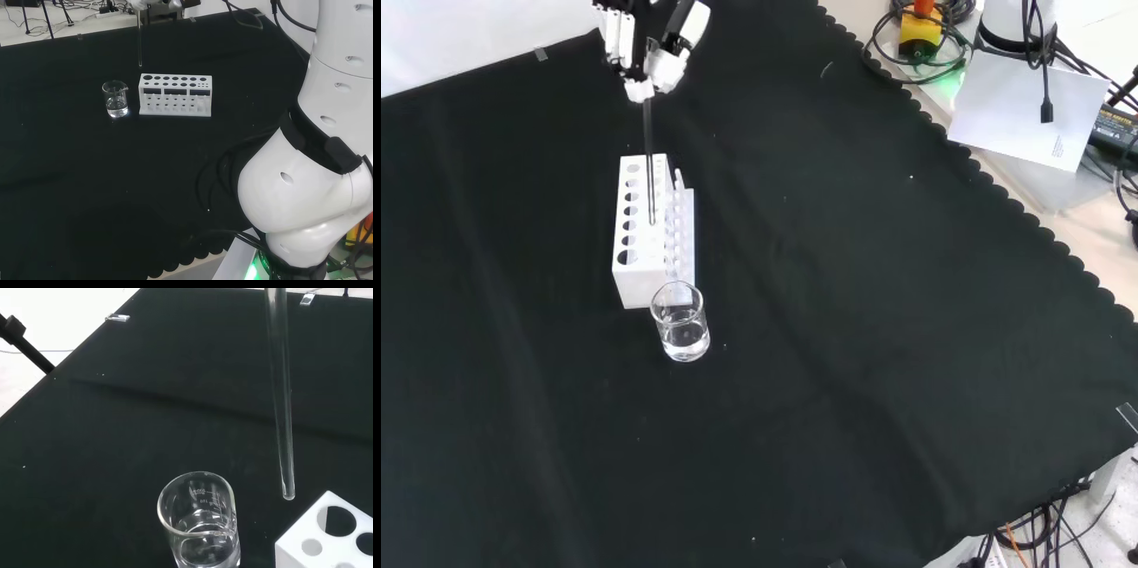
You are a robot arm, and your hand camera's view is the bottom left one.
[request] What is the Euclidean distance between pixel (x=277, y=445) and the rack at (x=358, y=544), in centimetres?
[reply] Estimated: 20.2cm.
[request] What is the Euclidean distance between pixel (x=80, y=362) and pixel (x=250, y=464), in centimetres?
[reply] Estimated: 36.1cm.
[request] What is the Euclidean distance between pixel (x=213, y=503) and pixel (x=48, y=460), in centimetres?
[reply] Estimated: 26.0cm.
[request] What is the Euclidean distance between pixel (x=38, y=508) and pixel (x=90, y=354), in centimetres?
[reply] Estimated: 30.9cm.
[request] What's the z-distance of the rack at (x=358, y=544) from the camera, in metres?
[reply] Somewhere near 0.335m.
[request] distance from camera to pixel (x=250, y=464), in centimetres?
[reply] Close to 51.1cm.
